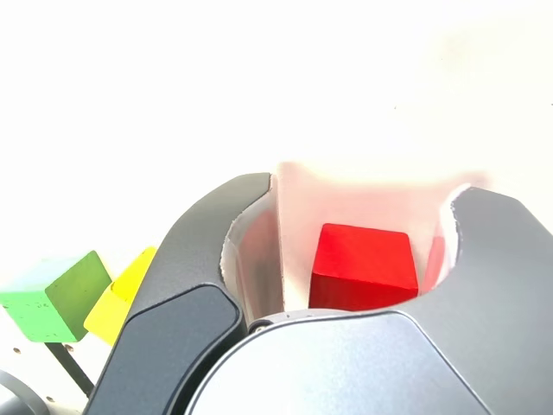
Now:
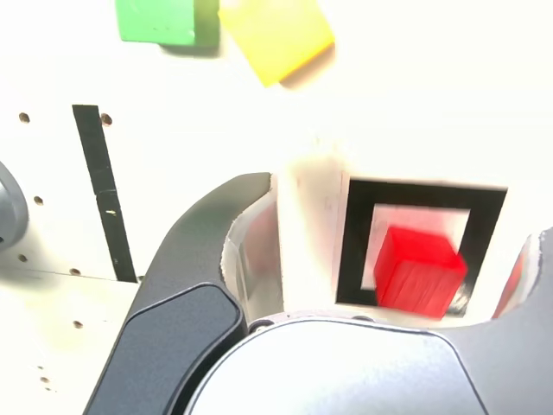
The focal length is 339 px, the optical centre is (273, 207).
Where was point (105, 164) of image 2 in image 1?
[82, 375]
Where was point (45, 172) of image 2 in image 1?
[45, 381]
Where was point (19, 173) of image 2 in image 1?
[29, 383]
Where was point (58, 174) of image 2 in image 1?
[54, 382]
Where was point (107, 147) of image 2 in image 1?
[78, 364]
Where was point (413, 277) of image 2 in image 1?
out of view
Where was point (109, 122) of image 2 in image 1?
[72, 349]
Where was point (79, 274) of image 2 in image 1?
out of view
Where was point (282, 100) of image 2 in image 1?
hidden
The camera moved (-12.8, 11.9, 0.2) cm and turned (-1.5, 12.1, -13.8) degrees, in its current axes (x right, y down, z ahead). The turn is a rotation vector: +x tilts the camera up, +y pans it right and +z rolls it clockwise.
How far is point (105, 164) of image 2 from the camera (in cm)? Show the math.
Match in image 1: (82, 375)
Lens distortion: small
Corrected for the turn = (82, 375) rotated by (1.5, -12.1, 13.8) degrees = (-66, 325)
Parallax in x = -66 - 105 = -171 px
Pixels from centre = -66 - 273 = -339 px
Depth = (focal length * move right - pixels from centre * move ahead) / parallax = (339 * (-12.8) - (-339) * 0.2) / (-171) = (-4339.2 - (-67.8)) / (-171) = -4271.4 / (-171) = 25.0 cm
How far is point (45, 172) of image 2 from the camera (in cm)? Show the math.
Match in image 1: (45, 381)
Lens distortion: small
Corrected for the turn = (45, 381) rotated by (1.5, -12.1, 13.8) degrees = (-119, 325)
Parallax in x = -119 - 45 = -164 px
Pixels from centre = -119 - 273 = -392 px
Depth = (focal length * move right - pixels from centre * move ahead) / parallax = (339 * (-12.8) - (-392) * 0.2) / (-164) = (-4339.2 - (-78.4)) / (-164) = -4260.8 / (-164) = 26.0 cm
